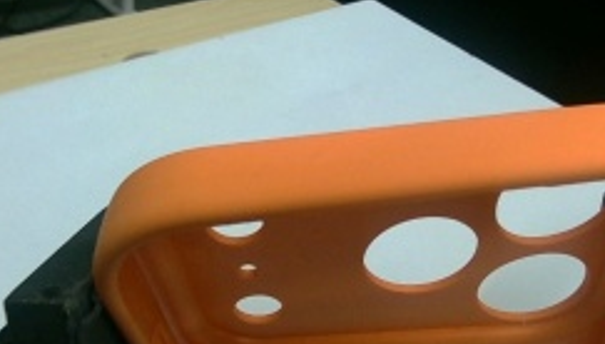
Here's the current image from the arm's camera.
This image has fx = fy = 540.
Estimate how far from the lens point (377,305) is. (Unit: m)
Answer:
about 0.079 m
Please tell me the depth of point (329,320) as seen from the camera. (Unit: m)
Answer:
about 0.082 m
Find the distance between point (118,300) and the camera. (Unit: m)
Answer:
about 0.068 m
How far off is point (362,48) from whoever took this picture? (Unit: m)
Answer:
about 0.466 m
